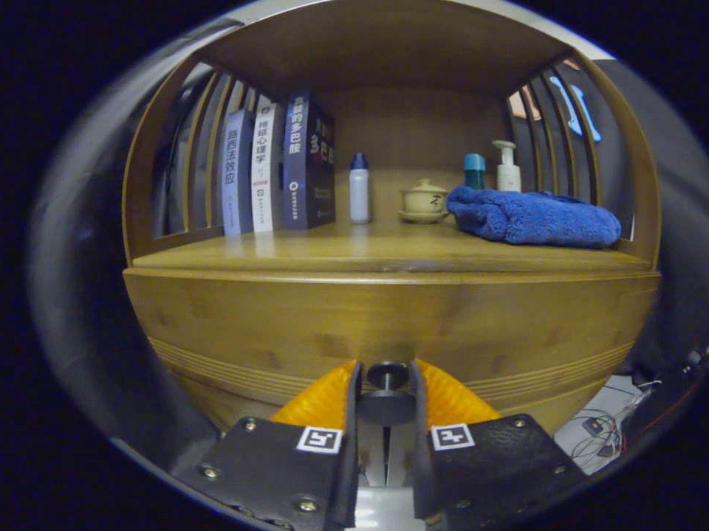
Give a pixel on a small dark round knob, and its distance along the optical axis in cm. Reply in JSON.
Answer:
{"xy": [386, 378], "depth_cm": 12.8}

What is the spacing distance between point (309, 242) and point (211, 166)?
248 millimetres

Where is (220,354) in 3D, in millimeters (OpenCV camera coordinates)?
(-111, 79, 162)

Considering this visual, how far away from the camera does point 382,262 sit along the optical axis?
0.139 metres

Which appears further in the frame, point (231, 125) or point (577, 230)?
point (231, 125)

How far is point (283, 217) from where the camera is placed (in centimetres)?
36.4

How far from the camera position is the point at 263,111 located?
0.970 feet

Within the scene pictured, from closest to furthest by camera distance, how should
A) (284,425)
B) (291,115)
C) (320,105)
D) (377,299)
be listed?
(284,425) → (377,299) → (291,115) → (320,105)

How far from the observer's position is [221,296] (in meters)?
0.148

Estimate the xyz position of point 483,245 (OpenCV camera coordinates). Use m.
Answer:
(0.102, -0.020, 0.173)

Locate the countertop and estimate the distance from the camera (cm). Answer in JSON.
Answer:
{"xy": [366, 254], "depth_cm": 15.0}

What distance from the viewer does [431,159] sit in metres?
0.429

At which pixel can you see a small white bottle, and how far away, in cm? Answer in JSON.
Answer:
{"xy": [360, 188], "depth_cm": 37.1}

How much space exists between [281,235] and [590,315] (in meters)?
0.320

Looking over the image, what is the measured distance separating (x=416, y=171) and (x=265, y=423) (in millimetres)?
494

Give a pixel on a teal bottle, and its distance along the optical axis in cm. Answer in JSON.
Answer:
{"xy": [475, 170], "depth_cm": 34.0}

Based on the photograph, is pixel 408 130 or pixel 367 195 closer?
pixel 367 195

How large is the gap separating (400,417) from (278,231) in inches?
11.39

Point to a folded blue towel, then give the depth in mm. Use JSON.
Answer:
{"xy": [535, 216], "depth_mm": 156}

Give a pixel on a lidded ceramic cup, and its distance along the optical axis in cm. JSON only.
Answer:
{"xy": [423, 200], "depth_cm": 34.9}

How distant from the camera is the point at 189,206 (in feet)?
0.879

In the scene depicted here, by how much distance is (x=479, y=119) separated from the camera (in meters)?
0.384

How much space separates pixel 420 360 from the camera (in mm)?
134
